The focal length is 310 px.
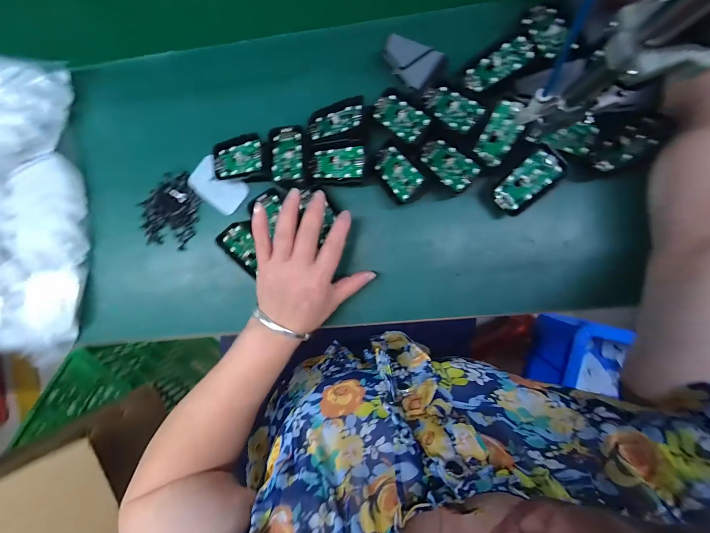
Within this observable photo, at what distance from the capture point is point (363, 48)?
0.34m

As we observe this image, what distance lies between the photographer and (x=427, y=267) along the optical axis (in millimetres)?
382

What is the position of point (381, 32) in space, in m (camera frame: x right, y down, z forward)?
(0.028, -0.247, 0.324)

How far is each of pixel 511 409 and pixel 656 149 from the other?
0.28m

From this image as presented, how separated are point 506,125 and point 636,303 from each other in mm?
224

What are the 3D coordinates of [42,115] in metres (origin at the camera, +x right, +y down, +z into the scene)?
(-0.365, -0.176, 0.358)

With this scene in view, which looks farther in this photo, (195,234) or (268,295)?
(195,234)

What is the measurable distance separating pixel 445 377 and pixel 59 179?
0.50 metres

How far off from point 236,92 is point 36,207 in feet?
0.91

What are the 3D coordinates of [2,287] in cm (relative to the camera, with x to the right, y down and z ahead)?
(-40.4, 2.4, 35.1)

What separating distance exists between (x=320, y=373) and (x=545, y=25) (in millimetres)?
455

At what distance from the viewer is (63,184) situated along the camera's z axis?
0.37 meters

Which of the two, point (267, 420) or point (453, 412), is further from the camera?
point (267, 420)

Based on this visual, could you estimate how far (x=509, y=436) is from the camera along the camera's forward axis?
8.76 inches

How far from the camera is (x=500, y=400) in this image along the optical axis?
0.845 ft

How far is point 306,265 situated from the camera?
0.29m

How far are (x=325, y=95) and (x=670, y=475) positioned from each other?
0.43 metres

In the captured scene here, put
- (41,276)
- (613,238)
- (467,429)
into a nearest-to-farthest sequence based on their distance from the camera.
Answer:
(467,429)
(613,238)
(41,276)

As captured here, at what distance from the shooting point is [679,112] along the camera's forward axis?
27.5 cm

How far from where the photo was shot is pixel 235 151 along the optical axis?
1.147ft

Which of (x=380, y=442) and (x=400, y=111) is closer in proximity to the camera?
(x=380, y=442)

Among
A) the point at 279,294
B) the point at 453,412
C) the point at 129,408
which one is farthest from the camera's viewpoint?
the point at 129,408

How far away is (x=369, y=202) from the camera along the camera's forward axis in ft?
1.25
